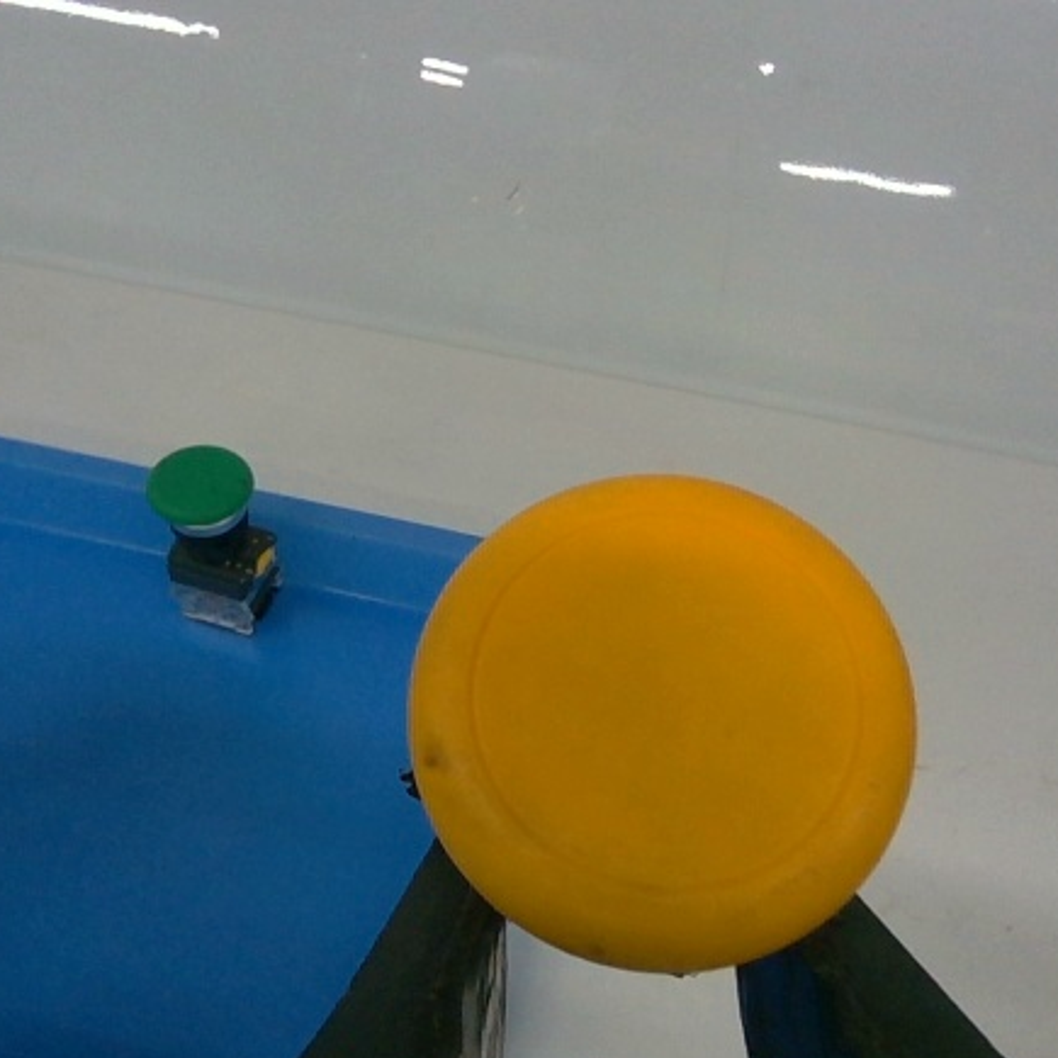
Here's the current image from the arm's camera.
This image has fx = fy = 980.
How wide is the green button seen at x=200, y=485 from the gripper's point of view? Use millimeters. Tell me briefly.
Answer: Probably around 37 mm.
Teleop here, how wide is the yellow button seen at x=665, y=706 so I can set the jaws? Use millimeters. Answer in a sentence.
Answer: I'd say 37 mm.
From this vantage point, how far off is the green button seen at x=200, y=485? Use millimeters. Tell me briefly.
Answer: Around 346 mm.
Estimate the camera's range to the yellow button seen at x=665, y=706. Use millimeters. Tell me briefly.
Answer: Looks like 69 mm.
